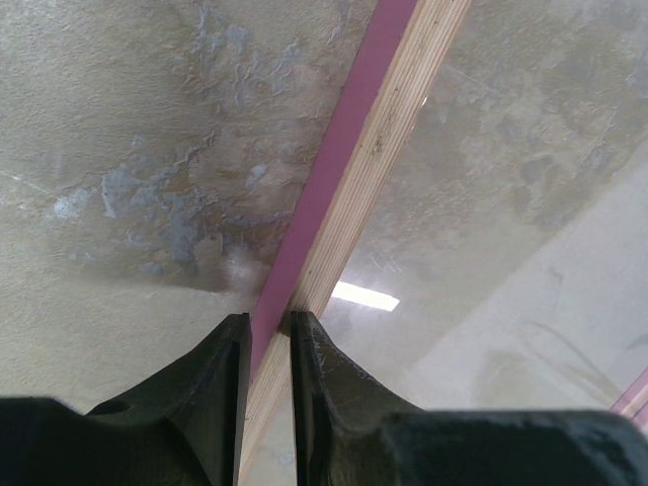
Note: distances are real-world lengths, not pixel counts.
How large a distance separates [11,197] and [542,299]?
0.777 ft

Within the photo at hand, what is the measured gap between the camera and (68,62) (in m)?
0.104

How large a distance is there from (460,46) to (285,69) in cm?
5.9

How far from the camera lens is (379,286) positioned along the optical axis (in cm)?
18.4

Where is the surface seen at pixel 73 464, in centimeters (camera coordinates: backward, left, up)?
(-3.6, 2.2, -1.9)

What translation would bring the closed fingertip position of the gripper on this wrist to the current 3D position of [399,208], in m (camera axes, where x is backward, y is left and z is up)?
(-0.020, -0.046, 0.040)

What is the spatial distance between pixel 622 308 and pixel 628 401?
12.2 centimetres

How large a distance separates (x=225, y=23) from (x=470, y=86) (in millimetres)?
85

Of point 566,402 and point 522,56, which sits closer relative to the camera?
point 522,56

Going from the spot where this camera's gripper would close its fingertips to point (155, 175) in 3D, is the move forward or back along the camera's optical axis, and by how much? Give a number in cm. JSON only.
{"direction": "back", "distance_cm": 2.1}

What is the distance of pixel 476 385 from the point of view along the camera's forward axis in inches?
10.00

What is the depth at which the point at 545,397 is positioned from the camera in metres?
0.294

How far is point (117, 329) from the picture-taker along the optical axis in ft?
0.483

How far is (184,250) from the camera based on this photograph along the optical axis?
142 millimetres

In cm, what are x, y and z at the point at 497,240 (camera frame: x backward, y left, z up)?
(-19.7, -7.6, 0.1)

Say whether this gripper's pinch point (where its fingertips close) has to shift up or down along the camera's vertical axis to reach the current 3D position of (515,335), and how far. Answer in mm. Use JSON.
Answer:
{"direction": "down", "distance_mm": 24}

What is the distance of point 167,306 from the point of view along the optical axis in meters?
0.150

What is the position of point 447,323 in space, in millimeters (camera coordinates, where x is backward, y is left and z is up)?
(-214, -59, -39)

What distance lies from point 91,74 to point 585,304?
0.263m

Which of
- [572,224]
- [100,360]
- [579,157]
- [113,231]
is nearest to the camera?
[113,231]

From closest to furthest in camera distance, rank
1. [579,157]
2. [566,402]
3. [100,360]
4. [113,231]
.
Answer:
[113,231] → [100,360] → [579,157] → [566,402]

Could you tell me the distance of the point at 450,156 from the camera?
0.164 metres

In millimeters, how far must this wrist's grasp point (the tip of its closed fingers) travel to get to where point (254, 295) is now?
19

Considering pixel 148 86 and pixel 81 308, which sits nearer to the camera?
pixel 148 86

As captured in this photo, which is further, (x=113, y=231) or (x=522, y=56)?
(x=522, y=56)

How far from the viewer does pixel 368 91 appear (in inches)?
5.17

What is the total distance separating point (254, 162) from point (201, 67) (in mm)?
32
